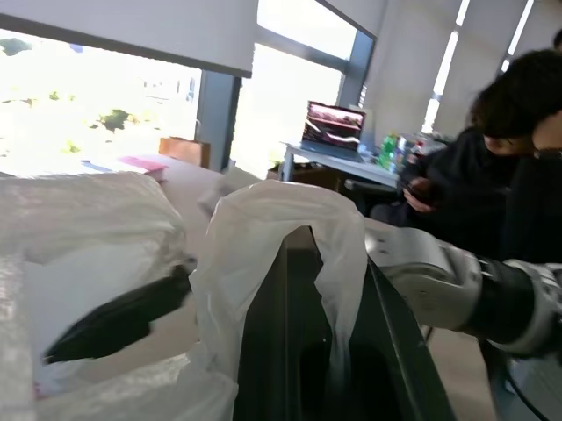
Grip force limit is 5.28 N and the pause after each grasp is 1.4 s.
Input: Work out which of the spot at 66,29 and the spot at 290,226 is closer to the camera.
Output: The spot at 290,226
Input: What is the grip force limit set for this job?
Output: The grip force limit is 5.28 N.
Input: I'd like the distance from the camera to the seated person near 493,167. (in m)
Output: Approx. 0.950 m
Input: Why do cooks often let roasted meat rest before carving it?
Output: Resting helps the meat hold on to its juices when it is cut.
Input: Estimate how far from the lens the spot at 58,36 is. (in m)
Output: Approx. 0.646 m
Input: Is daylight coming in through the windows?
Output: Yes, it is.
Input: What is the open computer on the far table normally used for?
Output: A laptop is normally used for computing tasks such as writing, browsing or running programs.
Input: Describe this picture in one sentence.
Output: A tilted view of a bright room shows a dark gripper in front of white plastic bags, with a robot arm, a person in dark clothes and a laptop on a table by large windows.
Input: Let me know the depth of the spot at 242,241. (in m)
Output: Approx. 0.097 m
